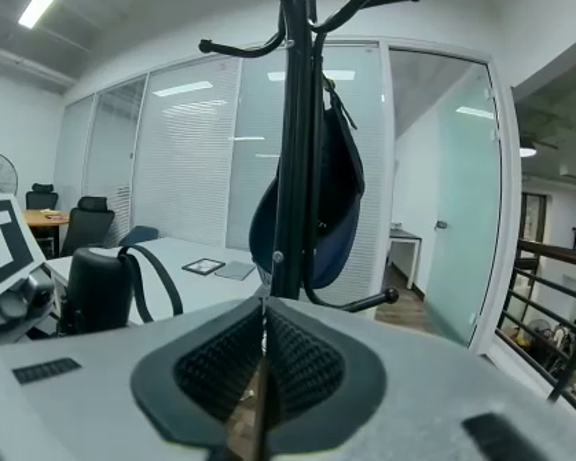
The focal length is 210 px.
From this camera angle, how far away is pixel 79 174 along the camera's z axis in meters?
1.886

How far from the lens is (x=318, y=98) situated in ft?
0.709

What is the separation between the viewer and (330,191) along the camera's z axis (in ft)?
0.895

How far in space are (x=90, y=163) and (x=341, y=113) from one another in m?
3.084

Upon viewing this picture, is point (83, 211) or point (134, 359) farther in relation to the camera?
point (83, 211)

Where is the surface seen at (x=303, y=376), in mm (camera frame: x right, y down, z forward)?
(8, 64, 84)

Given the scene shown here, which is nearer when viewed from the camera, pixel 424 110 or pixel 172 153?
pixel 172 153

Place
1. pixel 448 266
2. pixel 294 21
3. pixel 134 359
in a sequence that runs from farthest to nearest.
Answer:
pixel 448 266 > pixel 294 21 > pixel 134 359

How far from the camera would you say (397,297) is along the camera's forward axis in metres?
0.257

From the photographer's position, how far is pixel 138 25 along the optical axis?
143.2 cm

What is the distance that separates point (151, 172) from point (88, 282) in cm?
199.2

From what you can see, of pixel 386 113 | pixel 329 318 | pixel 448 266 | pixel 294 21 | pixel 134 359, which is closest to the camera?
pixel 134 359

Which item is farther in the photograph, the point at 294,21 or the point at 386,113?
the point at 386,113

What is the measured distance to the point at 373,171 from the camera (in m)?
1.297

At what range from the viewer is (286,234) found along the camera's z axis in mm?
226

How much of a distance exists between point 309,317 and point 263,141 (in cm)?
148.2

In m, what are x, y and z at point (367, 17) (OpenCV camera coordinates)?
(0.697, -1.640, 1.089)

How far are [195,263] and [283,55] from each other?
1.632 metres

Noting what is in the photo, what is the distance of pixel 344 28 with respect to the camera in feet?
3.738

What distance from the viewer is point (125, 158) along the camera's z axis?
1694mm

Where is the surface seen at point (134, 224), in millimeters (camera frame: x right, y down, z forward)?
(-1514, -10, 1735)

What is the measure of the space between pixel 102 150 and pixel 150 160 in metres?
0.969

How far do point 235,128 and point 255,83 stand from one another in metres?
0.399
